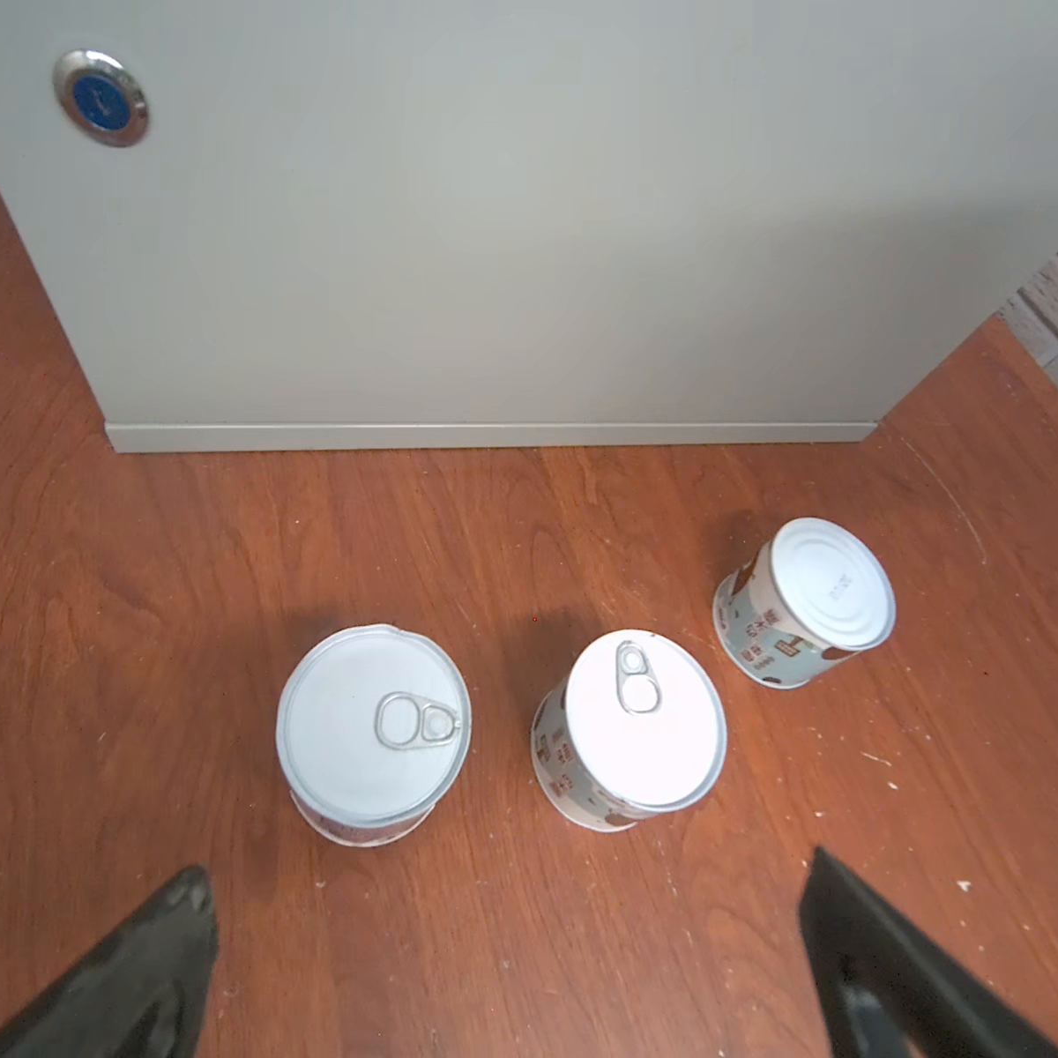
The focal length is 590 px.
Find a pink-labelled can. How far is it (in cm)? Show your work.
Location: (805, 607)
Edge pixels: (740, 667), (869, 550)
Apparent size = √((869 - 740)² + (667 - 550)²) = 174 px
Physical size ≈ 9.6 cm
Depth = focal length × physical size / apparent size = 590 × 9.6 / 174 = 32.6 cm
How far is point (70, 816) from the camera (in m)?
0.248
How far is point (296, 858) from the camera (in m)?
0.260
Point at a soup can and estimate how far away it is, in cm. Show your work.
Location: (376, 714)
Edge pixels: (294, 671), (445, 792)
Apparent size = √((445 - 294)² + (792 - 671)²) = 193 px
Physical size ≈ 7.4 cm
Depth = focal length × physical size / apparent size = 590 × 7.4 / 193 = 22.6 cm
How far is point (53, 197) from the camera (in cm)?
21.7
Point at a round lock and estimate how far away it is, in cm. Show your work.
Location: (100, 93)
Edge pixels: (75, 123), (127, 71)
Apparent size = √((127 - 75)² + (123 - 71)²) = 74 px
Physical size ≈ 2.5 cm
Depth = focal length × physical size / apparent size = 590 × 2.5 / 74 = 19.9 cm
